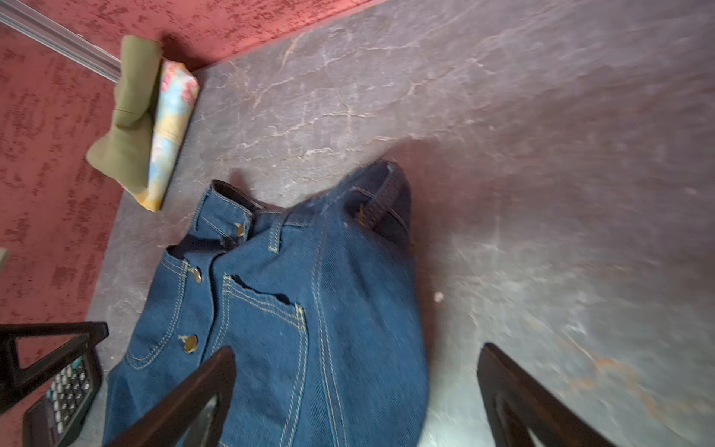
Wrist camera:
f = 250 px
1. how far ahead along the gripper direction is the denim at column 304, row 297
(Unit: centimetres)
approximately 8.2 cm
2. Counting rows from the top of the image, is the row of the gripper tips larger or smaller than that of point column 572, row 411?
smaller
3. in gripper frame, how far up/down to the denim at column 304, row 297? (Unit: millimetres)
46 mm down
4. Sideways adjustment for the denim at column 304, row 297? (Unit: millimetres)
38 mm left
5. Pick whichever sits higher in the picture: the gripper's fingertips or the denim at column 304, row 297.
the denim at column 304, row 297
